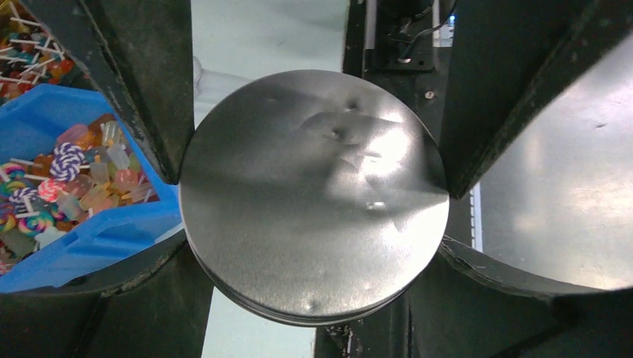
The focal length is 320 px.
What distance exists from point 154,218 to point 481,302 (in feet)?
0.953

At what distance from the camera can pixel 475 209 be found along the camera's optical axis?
0.332 metres

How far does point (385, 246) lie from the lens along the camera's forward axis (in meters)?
0.088

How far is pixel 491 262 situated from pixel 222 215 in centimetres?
7.5

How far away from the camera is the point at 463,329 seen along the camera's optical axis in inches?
3.11

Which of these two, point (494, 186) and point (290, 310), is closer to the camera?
point (290, 310)

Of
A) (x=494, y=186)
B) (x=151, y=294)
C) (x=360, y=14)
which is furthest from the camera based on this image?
(x=360, y=14)

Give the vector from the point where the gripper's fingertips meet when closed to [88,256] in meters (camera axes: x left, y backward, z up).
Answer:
(0.187, -0.112, -0.045)

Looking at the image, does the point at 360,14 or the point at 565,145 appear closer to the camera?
the point at 565,145

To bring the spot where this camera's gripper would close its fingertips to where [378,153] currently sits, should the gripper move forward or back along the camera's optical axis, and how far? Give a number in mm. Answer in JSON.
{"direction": "back", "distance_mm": 49}

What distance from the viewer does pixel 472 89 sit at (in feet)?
0.282

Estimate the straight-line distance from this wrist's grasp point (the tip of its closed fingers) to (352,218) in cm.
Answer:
6.0

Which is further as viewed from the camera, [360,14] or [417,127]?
[360,14]

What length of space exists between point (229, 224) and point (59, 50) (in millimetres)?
487

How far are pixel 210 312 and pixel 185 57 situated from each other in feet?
0.277

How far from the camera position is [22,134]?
30.2 cm

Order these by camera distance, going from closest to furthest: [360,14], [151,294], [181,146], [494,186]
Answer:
[151,294], [181,146], [494,186], [360,14]

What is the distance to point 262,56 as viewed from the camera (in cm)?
41.0

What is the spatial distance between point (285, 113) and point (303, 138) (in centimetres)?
1.1

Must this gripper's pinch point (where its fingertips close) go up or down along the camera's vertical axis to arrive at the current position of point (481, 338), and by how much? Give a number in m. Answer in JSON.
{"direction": "down", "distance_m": 0.018}

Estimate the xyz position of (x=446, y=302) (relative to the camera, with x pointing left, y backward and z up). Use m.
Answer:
(-0.036, -0.090, -0.035)

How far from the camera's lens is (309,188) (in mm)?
94

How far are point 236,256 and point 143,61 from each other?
2.03 inches

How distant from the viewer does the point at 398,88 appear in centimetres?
37.8

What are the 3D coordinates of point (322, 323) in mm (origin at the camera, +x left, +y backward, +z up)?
(-1, -86, -39)

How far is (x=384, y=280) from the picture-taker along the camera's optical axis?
0.277 feet

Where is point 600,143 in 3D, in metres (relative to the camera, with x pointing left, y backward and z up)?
(-0.305, -0.344, 0.039)
